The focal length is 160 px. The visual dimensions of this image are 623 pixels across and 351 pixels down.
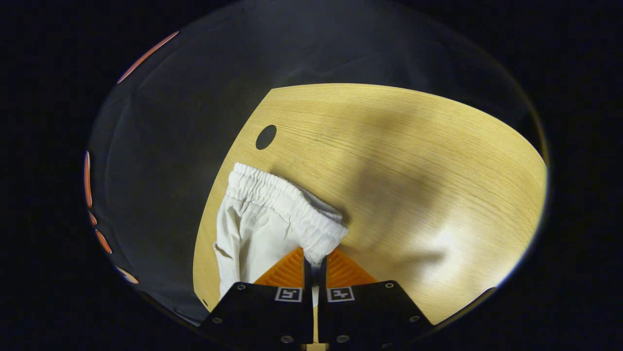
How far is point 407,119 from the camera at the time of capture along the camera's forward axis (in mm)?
129

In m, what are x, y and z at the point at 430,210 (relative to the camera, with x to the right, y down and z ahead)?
(0.092, 0.027, 0.094)

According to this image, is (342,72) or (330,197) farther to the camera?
(342,72)

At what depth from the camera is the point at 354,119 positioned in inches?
6.54

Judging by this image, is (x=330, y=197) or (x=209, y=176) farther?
(x=209, y=176)

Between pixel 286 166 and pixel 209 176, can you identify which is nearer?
pixel 286 166

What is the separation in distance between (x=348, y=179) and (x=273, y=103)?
0.904ft

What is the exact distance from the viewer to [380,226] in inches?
4.47

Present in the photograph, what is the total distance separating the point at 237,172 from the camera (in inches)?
6.82

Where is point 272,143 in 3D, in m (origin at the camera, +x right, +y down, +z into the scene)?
(-0.063, -0.064, 0.235)

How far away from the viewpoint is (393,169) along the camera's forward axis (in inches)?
4.84

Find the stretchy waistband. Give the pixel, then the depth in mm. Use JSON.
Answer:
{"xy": [287, 204], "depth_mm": 157}

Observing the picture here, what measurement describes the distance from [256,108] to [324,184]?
324 millimetres

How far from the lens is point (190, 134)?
0.831 ft

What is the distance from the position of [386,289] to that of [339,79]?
0.512 metres

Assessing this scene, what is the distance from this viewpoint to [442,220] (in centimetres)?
8.5

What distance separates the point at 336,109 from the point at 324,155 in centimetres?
8.0

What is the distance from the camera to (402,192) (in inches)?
4.44
